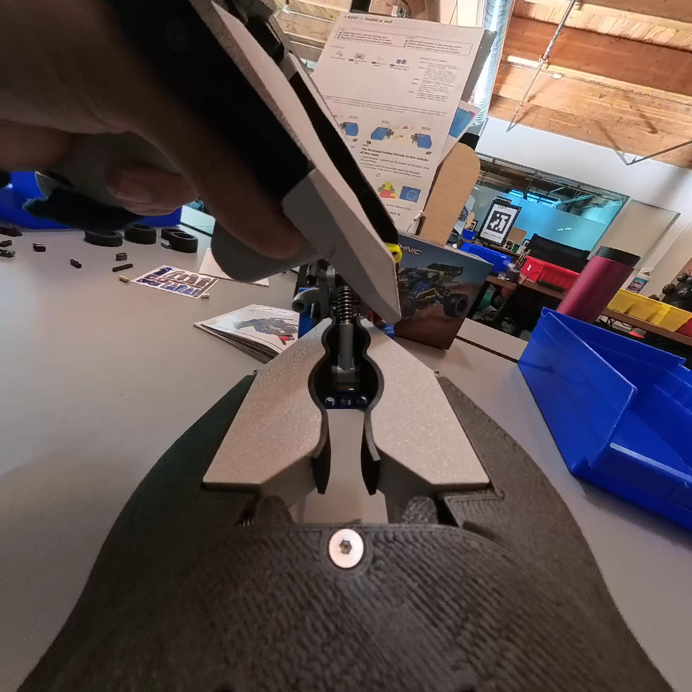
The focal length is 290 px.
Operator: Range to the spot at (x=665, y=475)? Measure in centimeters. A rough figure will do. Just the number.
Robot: 24
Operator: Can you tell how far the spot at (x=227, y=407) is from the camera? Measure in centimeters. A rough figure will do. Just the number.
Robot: 8
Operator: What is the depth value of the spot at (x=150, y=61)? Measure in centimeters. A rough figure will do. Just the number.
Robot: 7
